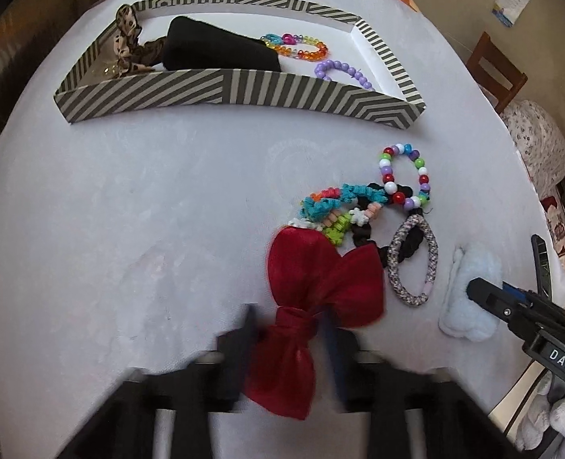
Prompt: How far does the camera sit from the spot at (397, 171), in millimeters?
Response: The spot at (397, 171) sits about 193 mm away.

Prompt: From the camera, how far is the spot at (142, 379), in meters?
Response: Approximately 0.062 m.

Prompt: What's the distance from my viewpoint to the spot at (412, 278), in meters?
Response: About 0.160 m.

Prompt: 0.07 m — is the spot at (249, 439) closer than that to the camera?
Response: Nope.

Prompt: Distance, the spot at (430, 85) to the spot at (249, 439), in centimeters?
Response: Just about 47.0 cm.

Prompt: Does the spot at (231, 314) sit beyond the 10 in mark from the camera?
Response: Nope.

